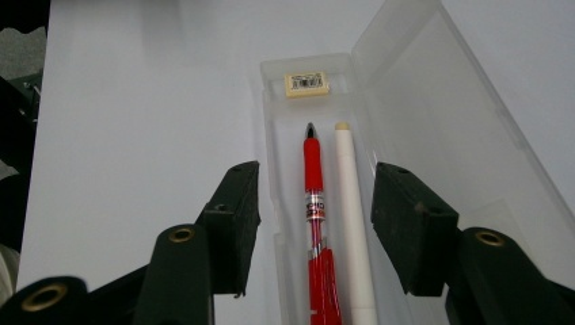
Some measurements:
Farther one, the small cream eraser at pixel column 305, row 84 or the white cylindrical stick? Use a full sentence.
As for the small cream eraser at pixel column 305, row 84 and the white cylindrical stick, the farther away is the small cream eraser.

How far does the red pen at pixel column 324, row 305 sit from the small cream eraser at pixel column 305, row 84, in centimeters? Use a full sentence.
Measured in 3D, the distance from the small cream eraser at pixel column 305, row 84 to the red pen at pixel column 324, row 305 is 15.2 cm.

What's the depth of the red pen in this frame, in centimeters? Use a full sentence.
The red pen is at a depth of 15.3 cm.

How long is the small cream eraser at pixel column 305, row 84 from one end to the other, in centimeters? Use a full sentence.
At full length, the small cream eraser at pixel column 305, row 84 measures close to 3.2 cm.

